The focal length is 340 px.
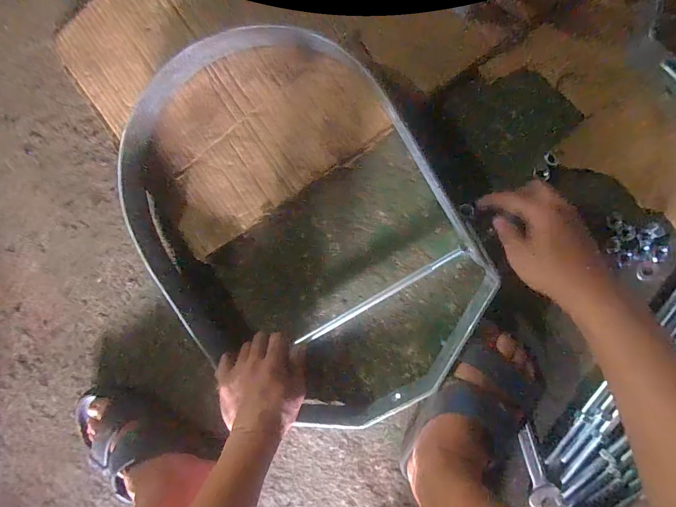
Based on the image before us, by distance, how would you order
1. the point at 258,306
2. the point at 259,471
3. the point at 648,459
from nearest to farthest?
1. the point at 648,459
2. the point at 259,471
3. the point at 258,306

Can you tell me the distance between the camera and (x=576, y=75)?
0.408 meters

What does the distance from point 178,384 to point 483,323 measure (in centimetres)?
43.6

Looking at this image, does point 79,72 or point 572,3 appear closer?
point 572,3

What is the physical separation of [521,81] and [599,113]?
9.9cm

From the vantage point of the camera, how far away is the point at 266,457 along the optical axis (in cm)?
38.2

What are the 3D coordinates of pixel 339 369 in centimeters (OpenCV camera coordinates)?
(0.2, 16.6, 49.0)

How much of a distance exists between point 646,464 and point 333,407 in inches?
13.26

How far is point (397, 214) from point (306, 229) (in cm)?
12.4

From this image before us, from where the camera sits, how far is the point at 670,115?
15.58 inches

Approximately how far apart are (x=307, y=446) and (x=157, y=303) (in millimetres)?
307

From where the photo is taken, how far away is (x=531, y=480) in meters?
0.462

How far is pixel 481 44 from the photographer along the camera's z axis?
1.351 ft

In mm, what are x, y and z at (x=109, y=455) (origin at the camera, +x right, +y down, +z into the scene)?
(-315, 278, 470)

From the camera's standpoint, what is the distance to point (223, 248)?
0.468 m

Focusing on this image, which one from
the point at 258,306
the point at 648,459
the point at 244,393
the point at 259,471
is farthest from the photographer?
the point at 258,306

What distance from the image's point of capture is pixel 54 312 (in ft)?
1.771

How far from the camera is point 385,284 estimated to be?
1.505 feet

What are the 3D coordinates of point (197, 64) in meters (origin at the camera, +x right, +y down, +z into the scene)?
(-0.180, -0.242, 0.436)

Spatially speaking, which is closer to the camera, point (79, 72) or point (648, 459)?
point (648, 459)

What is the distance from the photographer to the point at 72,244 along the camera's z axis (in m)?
0.517

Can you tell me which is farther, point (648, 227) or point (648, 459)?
point (648, 227)

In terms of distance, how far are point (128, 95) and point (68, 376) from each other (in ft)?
1.452
